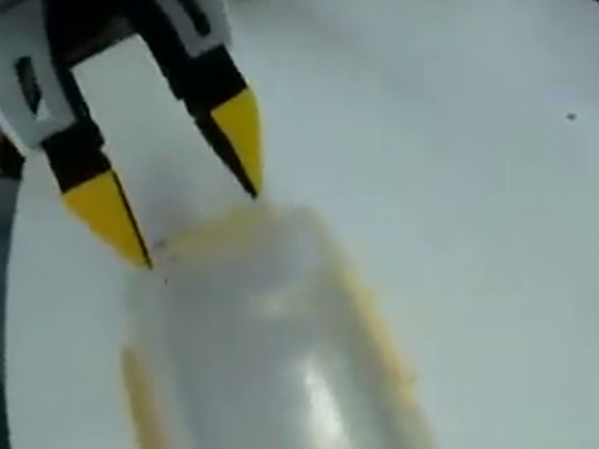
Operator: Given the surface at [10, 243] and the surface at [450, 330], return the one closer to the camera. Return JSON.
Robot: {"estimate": "surface at [450, 330]"}
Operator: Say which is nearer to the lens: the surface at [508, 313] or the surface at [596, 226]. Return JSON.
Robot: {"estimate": "surface at [508, 313]"}
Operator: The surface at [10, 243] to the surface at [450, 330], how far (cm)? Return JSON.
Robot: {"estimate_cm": 40.2}
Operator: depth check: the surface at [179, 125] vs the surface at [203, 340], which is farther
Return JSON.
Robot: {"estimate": "surface at [179, 125]"}
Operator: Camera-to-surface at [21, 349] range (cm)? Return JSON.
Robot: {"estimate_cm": 25.3}
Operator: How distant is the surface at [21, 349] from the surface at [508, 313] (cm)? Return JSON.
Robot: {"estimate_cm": 35.8}
